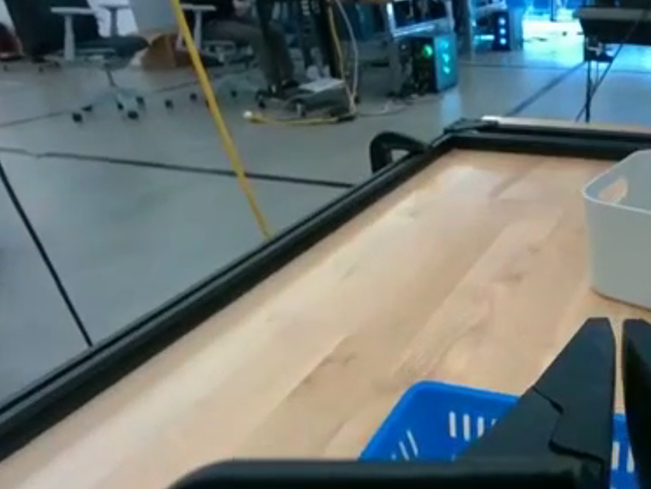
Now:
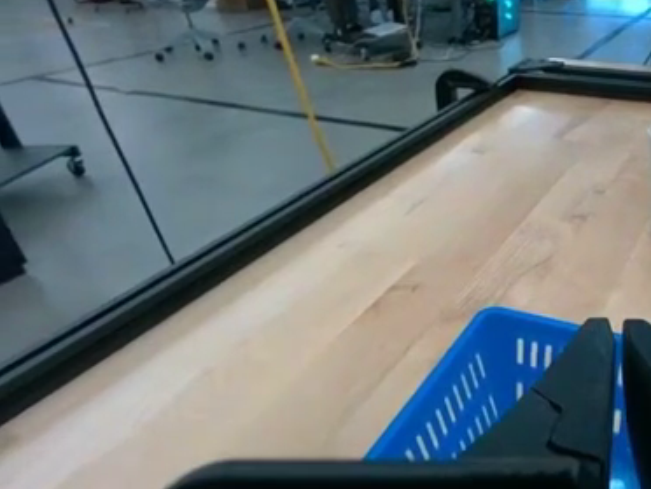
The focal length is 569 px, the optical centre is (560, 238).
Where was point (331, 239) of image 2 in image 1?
[261, 312]
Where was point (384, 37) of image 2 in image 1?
[320, 93]
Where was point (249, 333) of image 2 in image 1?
[170, 420]
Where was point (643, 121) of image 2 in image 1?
[576, 178]
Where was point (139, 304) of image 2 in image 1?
[44, 397]
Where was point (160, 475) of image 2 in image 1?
out of view
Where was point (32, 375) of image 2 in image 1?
out of view
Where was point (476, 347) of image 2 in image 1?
[408, 424]
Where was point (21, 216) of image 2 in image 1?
out of view
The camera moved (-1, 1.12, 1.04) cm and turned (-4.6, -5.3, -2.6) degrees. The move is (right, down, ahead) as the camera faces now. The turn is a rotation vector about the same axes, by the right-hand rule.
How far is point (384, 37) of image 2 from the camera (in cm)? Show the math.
Same point in image 1: (320, 93)
Lens distortion: small
Without the rotation = (320, 93) rotated by (4.6, 5.3, 2.6) degrees = (383, 39)
Shift in y = 39 - 37 = 2 px, too small to triangulate
Depth ~ 374.7 cm
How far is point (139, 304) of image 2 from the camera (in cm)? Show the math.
Same point in image 1: (44, 397)
Lens distortion: too large to triangulate
Depth ~ 35.3 cm
